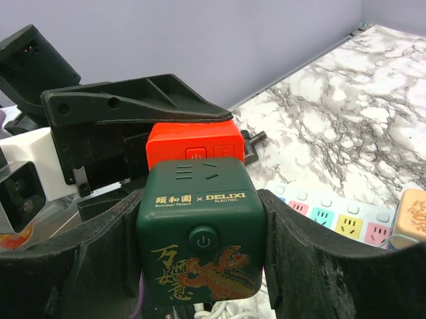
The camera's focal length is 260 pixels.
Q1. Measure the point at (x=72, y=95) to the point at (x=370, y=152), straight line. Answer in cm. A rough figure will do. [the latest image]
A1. 52cm

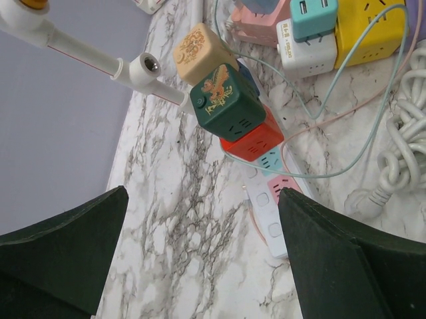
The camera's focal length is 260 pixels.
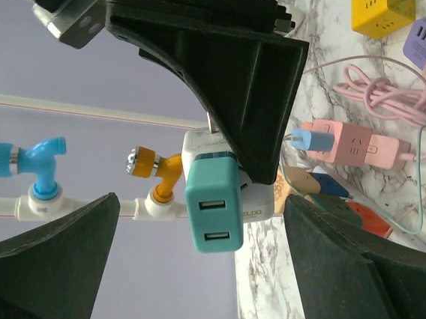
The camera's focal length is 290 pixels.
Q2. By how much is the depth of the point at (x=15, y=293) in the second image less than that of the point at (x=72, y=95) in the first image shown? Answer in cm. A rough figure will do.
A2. 11cm

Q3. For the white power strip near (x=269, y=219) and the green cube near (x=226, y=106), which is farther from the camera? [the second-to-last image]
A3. the white power strip

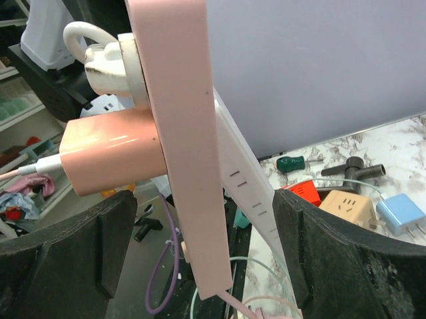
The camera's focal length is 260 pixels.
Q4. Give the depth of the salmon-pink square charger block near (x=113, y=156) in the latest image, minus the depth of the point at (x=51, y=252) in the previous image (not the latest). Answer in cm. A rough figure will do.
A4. 3cm

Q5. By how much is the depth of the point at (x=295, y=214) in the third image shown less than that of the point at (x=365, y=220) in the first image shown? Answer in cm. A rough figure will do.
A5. 27cm

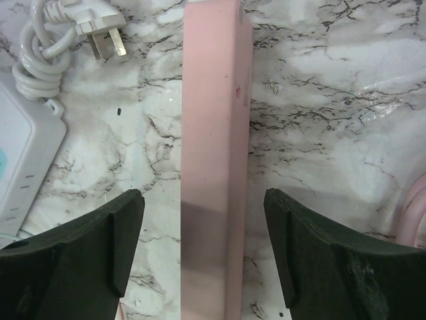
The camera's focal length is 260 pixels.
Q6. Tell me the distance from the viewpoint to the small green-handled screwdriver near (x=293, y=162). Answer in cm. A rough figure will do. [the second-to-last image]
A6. 56cm

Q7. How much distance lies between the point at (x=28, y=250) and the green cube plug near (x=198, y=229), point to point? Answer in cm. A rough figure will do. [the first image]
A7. 6cm

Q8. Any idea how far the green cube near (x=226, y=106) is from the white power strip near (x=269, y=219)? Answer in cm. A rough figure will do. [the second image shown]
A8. 15cm

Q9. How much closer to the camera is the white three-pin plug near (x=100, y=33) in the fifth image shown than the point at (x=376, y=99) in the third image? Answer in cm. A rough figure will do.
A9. 21cm

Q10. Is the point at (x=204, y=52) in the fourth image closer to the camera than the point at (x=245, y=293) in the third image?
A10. yes

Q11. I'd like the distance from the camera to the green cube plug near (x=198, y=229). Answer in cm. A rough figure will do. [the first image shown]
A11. 11cm

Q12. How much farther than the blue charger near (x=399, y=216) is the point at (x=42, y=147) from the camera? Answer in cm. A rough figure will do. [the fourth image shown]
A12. 169cm

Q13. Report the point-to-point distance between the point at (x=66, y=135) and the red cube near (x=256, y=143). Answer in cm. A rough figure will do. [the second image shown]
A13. 49cm

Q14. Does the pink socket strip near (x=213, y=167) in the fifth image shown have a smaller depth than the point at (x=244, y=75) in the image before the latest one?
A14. yes

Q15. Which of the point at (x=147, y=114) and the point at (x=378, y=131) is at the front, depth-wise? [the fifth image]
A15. the point at (x=378, y=131)

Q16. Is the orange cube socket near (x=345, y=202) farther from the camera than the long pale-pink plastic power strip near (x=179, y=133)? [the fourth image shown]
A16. yes

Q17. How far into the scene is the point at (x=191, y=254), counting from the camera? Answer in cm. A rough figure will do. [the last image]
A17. 14cm

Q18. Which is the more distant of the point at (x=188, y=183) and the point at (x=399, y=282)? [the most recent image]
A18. the point at (x=188, y=183)

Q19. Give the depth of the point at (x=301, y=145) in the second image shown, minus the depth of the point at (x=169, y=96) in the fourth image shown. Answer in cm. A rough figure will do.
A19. 24cm

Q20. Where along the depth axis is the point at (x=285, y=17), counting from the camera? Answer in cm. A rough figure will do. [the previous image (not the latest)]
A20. 54cm

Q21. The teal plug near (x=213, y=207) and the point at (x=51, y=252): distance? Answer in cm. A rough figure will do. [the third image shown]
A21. 7cm

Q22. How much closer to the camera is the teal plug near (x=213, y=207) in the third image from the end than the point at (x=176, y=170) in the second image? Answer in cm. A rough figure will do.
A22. 37cm

